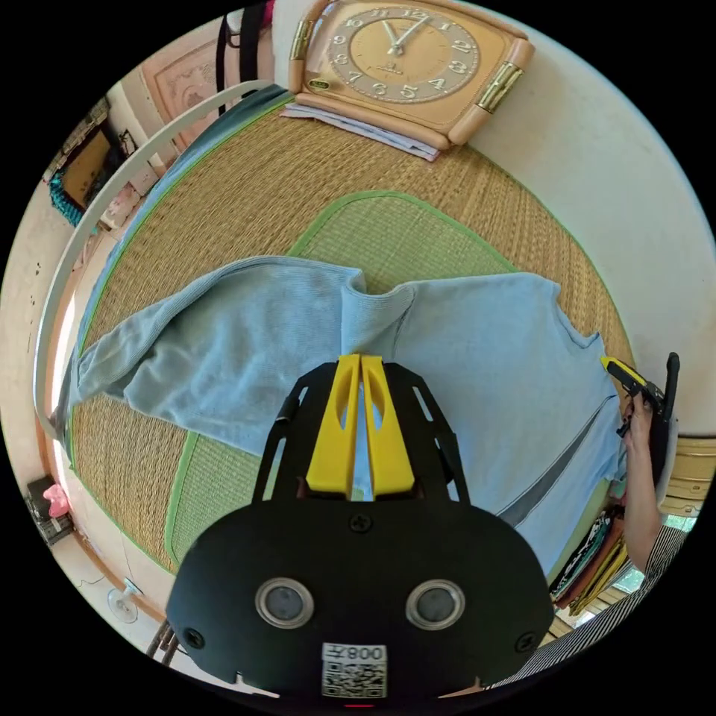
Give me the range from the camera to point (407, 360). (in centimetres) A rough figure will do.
~24cm
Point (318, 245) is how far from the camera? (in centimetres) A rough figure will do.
~24cm
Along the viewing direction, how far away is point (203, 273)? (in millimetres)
~227mm
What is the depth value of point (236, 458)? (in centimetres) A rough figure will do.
~23cm
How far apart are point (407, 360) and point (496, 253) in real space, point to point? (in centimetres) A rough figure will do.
~24cm
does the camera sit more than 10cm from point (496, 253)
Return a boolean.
True
